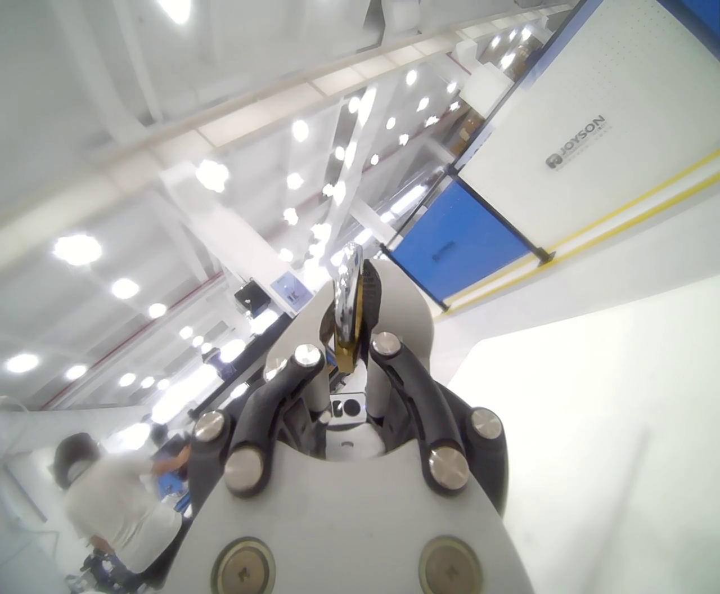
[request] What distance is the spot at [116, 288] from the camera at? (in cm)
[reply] 391.7
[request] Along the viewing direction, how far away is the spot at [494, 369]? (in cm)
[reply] 57.2
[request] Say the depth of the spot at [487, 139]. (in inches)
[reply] 77.3
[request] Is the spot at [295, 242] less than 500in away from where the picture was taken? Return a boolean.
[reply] true
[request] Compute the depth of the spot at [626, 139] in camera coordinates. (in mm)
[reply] 1466
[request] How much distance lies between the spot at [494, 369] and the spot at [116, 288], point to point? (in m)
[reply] 5.194
